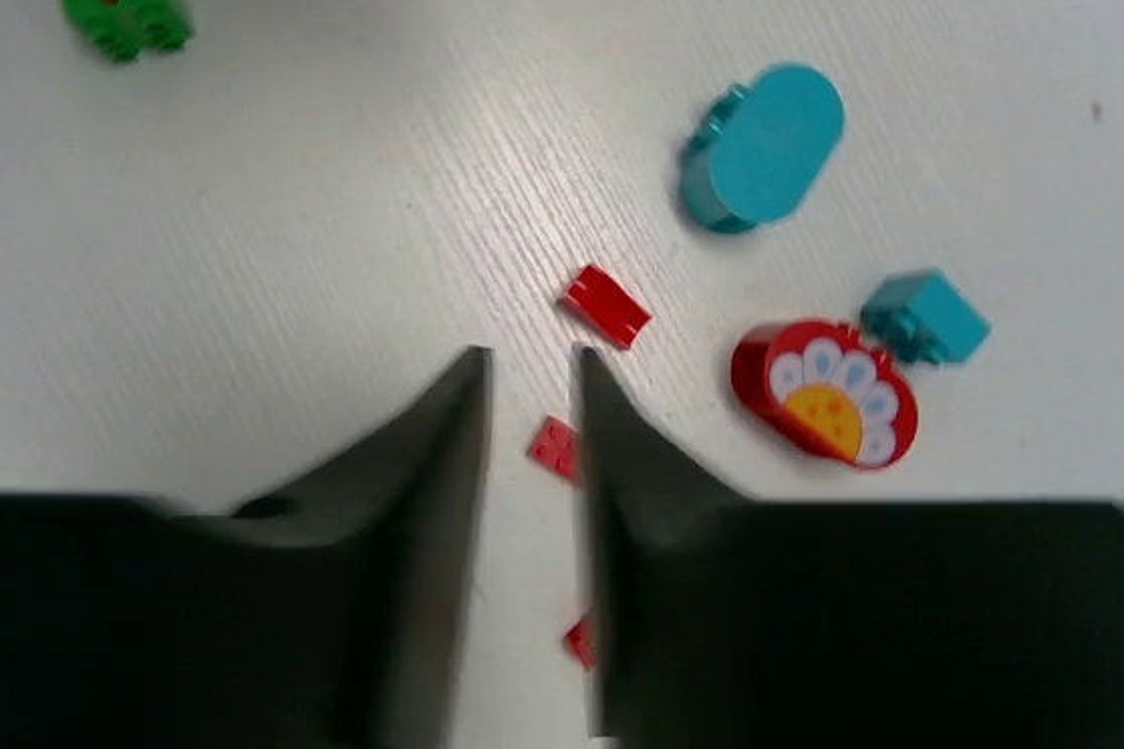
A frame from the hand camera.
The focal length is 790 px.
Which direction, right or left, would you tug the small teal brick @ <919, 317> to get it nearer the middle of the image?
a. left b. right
a
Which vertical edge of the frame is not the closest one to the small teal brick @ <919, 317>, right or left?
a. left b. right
a
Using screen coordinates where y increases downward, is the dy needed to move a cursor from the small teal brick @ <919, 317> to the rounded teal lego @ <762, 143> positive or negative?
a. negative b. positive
a
